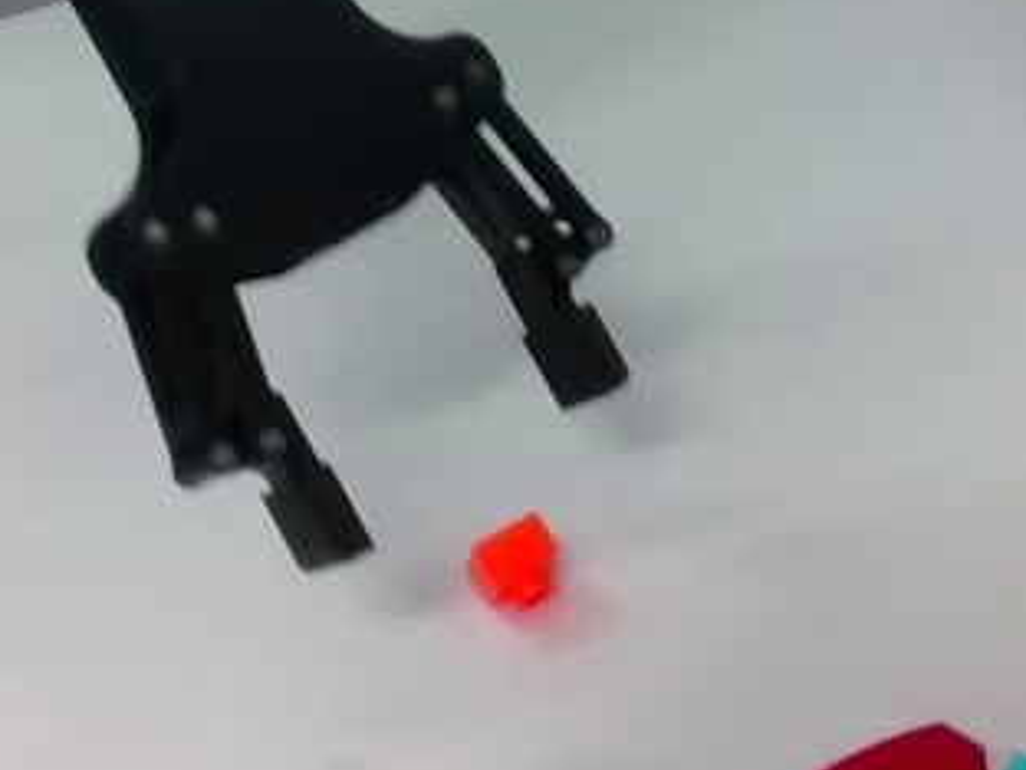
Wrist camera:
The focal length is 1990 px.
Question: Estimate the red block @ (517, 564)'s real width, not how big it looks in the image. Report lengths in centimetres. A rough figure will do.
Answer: My estimate is 2 centimetres.

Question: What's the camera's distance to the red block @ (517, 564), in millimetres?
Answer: Around 397 millimetres.

